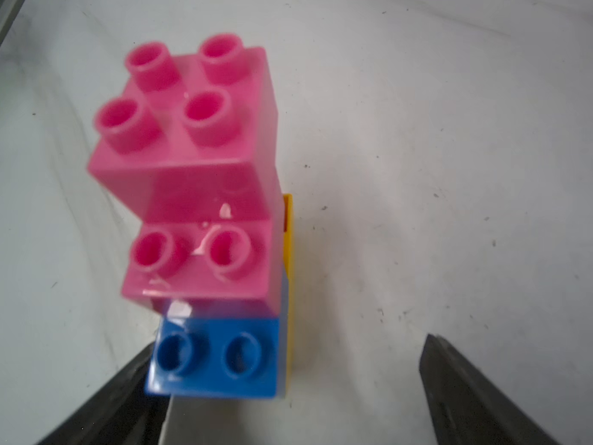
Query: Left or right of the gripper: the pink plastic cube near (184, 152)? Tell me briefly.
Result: Easy: left.
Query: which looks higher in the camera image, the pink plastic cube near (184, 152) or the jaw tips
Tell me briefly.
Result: The pink plastic cube near (184, 152) is higher in the camera image.
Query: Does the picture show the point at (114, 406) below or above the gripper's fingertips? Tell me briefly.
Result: The point at (114, 406) appears below the gripper's fingertips in the picture.
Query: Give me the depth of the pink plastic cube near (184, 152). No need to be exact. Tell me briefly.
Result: 5 centimeters, roughly.
